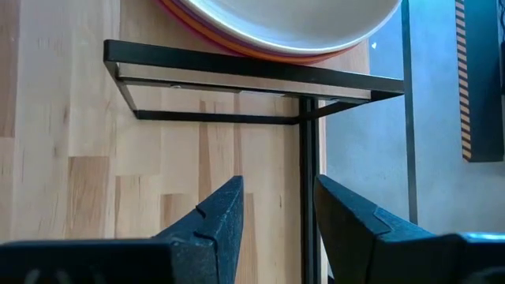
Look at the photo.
The up/down move of the end effector in its own frame that lines it up with the matte cream plate at column 289, row 27 is 2.7 in up.
Only counting the approach direction, the matte cream plate at column 289, row 27 is forward of the fingertip plane by 3.4 in.
The lateral shift required before the jaws line up with the matte cream plate at column 289, row 27 is 0.4 in to the right.
